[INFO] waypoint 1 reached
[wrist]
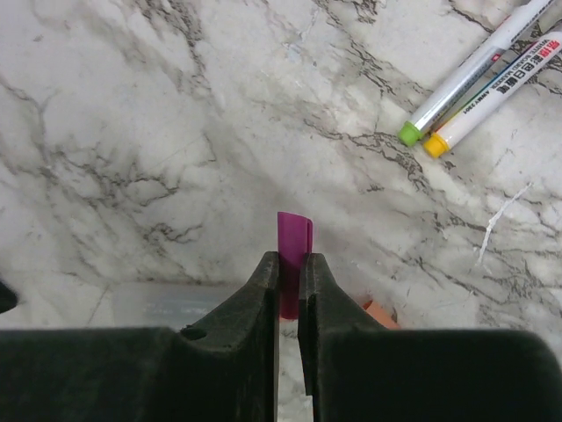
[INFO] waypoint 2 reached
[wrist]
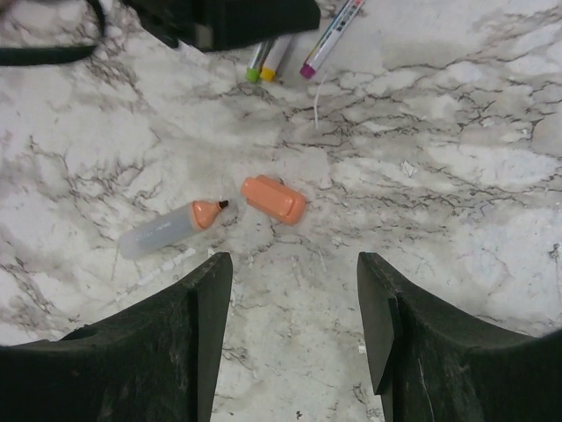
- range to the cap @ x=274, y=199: 265 millimetres
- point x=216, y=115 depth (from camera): 310 millimetres
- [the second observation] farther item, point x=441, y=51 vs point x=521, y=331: point x=441, y=51
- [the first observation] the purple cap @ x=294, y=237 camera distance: 144 millimetres
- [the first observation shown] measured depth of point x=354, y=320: 80 millimetres
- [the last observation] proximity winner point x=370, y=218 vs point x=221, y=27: point x=221, y=27
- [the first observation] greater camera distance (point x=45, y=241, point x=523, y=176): point x=45, y=241
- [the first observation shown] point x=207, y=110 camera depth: 202 millimetres
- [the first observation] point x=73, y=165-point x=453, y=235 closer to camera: point x=453, y=235
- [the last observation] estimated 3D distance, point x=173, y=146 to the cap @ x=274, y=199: 113 millimetres
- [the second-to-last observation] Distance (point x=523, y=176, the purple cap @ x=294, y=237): 110 millimetres
